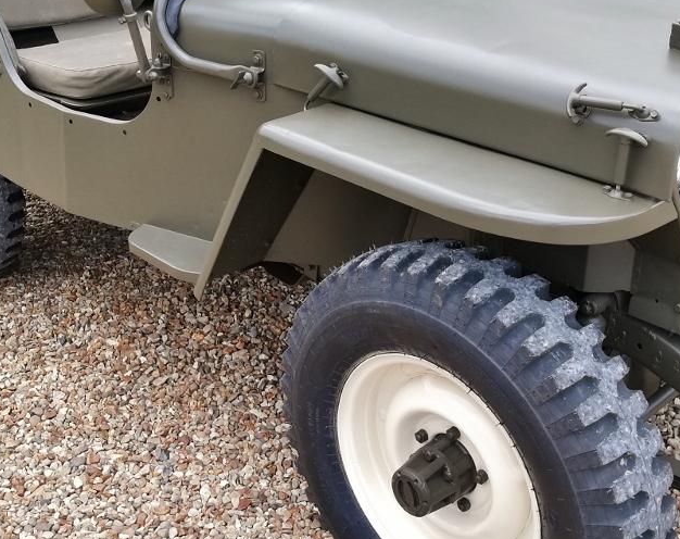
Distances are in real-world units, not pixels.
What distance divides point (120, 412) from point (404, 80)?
5.00 feet

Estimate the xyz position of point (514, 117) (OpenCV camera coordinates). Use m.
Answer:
(0.33, -0.29, 2.01)

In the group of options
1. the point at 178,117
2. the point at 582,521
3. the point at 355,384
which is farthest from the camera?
the point at 178,117

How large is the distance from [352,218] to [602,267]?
0.67 m

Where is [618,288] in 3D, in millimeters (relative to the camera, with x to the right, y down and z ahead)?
(558, 38, 2131)

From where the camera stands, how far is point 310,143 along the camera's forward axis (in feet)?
6.90

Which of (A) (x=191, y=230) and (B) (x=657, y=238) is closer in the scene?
(B) (x=657, y=238)

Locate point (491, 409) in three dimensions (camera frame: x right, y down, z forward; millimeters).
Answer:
(280, 256, 1997)

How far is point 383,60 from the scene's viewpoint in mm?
2201

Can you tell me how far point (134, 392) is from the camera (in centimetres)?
330

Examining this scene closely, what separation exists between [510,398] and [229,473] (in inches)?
47.2

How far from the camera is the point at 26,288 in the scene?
390 cm

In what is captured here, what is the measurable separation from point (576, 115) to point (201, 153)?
3.57ft

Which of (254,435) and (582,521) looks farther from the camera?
(254,435)

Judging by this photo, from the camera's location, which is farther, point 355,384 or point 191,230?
point 191,230

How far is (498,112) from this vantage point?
204 centimetres

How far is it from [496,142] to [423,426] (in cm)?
65

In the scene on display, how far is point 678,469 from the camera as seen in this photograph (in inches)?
86.3

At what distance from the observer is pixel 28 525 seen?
111 inches

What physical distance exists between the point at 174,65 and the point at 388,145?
0.76 m

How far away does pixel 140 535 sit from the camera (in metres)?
2.75

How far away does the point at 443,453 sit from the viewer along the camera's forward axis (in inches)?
85.6

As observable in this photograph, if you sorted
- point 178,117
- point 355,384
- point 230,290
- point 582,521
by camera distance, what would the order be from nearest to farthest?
1. point 582,521
2. point 355,384
3. point 178,117
4. point 230,290
